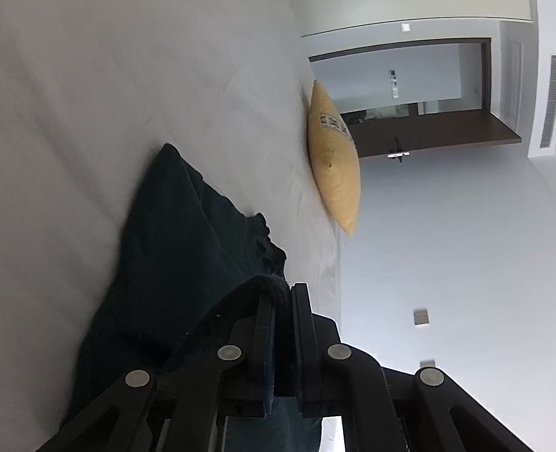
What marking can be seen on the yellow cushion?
The yellow cushion has a patch of dark lettering or printing on it.
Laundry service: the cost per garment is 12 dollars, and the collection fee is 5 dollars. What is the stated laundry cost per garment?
The stated laundry cost is 12 dollars per garment.
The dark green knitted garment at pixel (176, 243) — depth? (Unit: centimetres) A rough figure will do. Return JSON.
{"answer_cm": 27}
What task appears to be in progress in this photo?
The gripper appears to be handling or folding a dark garment on a bed.
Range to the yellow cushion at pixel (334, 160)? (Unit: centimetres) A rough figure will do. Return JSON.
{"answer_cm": 83}
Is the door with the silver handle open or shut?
The door appears to be open.
